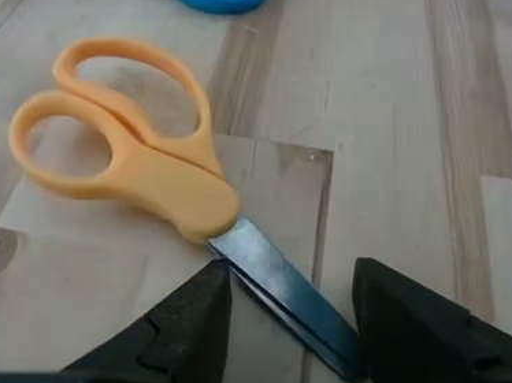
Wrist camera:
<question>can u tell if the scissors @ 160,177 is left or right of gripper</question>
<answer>Left</answer>
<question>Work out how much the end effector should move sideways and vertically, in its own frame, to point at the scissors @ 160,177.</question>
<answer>3.3 centimeters left, 2.2 centimeters up</answer>
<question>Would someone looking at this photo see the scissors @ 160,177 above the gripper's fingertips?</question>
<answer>Yes</answer>
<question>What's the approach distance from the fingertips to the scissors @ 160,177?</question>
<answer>1.2 centimeters</answer>
